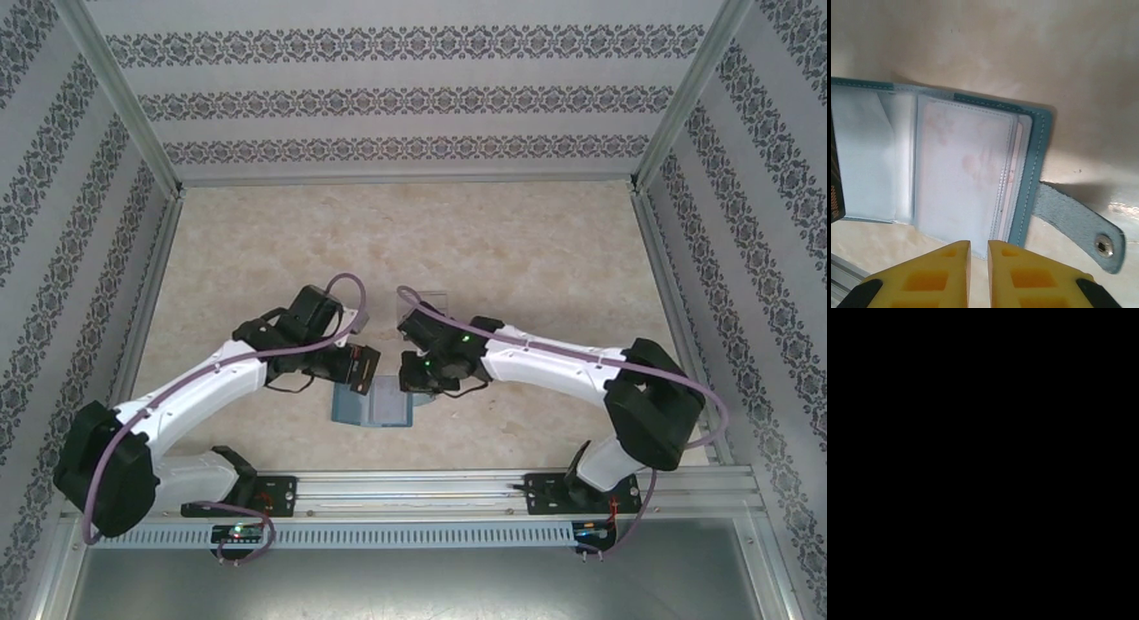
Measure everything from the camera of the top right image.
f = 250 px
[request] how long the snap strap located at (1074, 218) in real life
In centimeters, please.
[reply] 5.4 cm.
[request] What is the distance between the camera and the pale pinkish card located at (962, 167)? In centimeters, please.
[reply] 14.8 cm.
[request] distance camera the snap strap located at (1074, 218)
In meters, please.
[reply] 0.128 m.
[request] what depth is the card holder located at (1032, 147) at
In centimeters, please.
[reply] 13.6 cm.
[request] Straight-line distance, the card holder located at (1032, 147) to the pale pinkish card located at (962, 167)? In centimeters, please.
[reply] 4.2 cm.
